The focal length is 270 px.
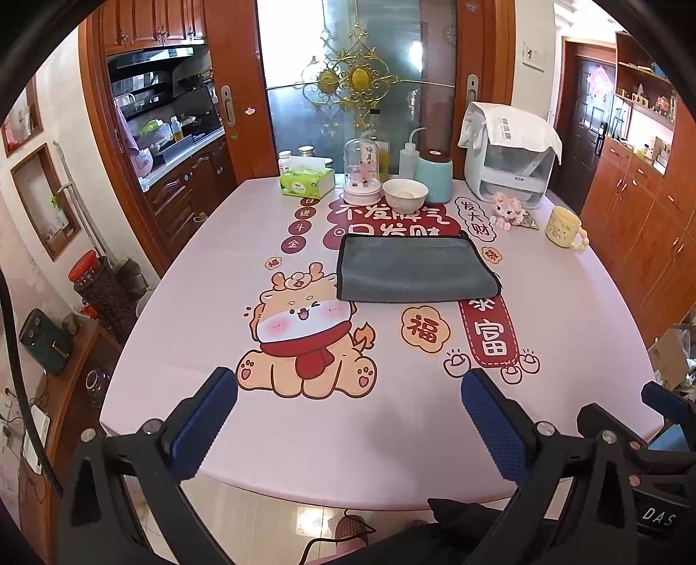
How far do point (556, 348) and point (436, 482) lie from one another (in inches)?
12.19

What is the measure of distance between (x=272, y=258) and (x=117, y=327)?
126.5cm

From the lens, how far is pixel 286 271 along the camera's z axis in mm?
512

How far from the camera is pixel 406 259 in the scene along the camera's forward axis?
50.5 cm

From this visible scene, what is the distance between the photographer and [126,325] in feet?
3.775

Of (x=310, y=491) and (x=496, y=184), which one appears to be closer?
(x=310, y=491)

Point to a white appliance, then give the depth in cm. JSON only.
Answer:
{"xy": [509, 160], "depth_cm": 58.3}

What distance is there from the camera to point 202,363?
14.88 inches

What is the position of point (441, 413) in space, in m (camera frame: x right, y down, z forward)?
(0.127, 0.159, 0.313)

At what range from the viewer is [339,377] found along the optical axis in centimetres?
36.0

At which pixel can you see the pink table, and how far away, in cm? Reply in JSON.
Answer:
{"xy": [195, 313], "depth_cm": 44.9}

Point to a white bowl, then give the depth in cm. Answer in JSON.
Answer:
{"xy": [404, 194], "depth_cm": 62.7}

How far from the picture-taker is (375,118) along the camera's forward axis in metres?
0.660

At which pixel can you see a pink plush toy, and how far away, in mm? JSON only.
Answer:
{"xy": [506, 208], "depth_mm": 559}

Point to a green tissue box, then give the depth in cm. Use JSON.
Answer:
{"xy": [306, 180], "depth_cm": 67.1}

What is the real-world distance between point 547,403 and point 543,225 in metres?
0.561

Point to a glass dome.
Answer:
(363, 173)

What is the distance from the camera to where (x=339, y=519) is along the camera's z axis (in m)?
0.726

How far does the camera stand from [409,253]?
1.705 feet

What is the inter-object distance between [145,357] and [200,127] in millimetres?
2026

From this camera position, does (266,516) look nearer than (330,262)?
No

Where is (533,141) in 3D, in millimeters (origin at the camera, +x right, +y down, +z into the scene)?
(499, -408, 494)

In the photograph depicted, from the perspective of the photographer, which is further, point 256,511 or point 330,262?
point 256,511
